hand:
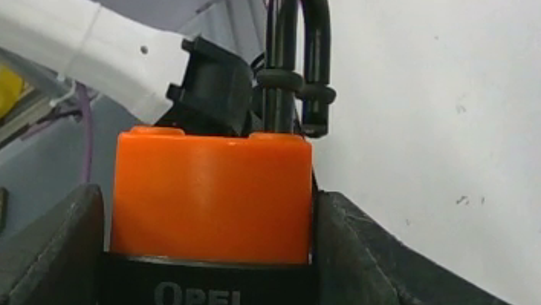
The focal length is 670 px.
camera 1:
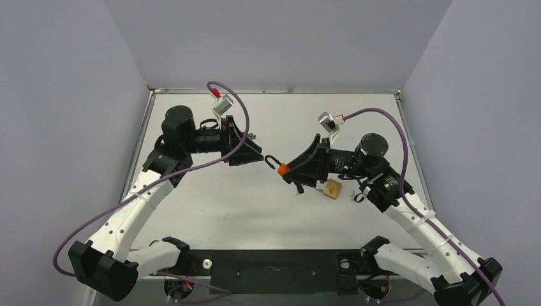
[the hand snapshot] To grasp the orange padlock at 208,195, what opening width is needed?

Around 0.025 m across.

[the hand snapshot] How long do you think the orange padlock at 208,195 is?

About 0.041 m, I think.

